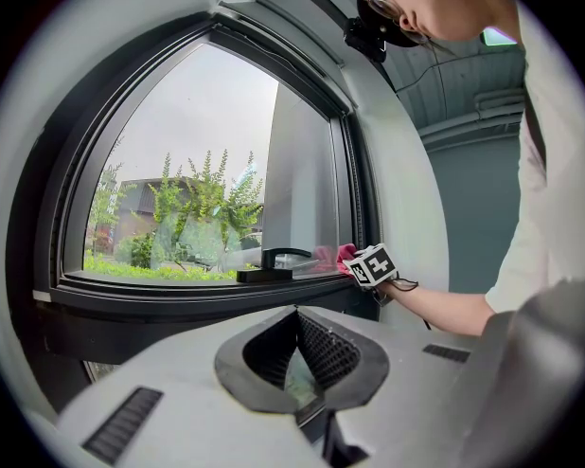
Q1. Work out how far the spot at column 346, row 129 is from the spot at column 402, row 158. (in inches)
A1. 11.0 in

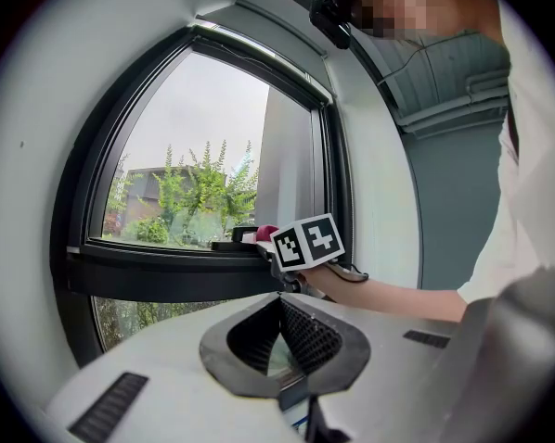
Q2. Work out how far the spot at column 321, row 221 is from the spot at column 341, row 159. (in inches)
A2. 18.7 in

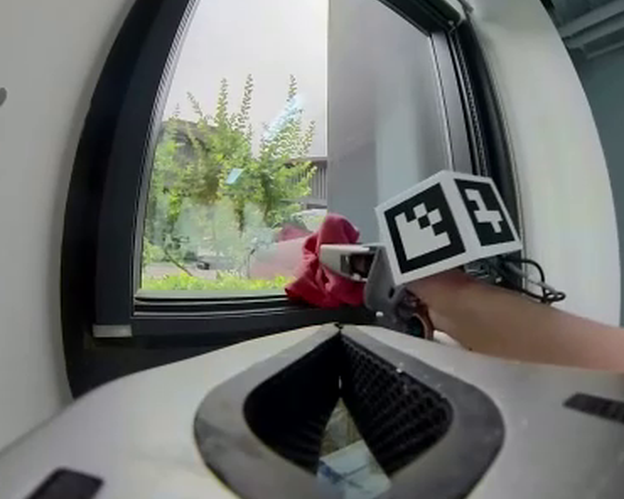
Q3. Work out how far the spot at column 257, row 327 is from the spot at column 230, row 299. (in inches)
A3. 1.8 in

